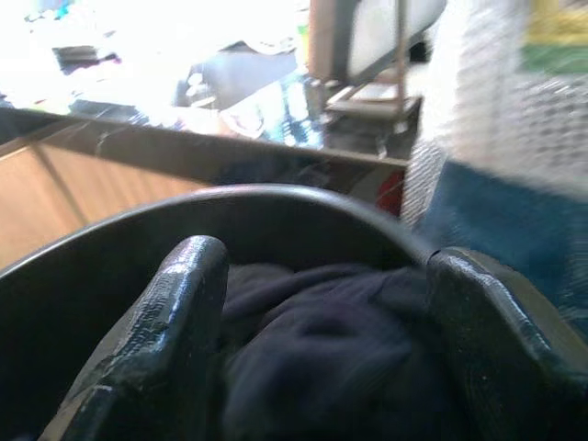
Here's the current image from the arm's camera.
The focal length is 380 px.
* **lens-to-point (514, 336) distance (cm):** 6.5
* **closest to lens, point (76, 213) or point (331, 170):** point (331, 170)
* **depth reading for point (429, 99) (cm):** 26.7
* **farther target (point (95, 55), point (426, 121)):** point (95, 55)
* **point (87, 62) depth value (cm):** 101.7
* **straight-line distance point (426, 121) to point (87, 62) (cm):** 105.8
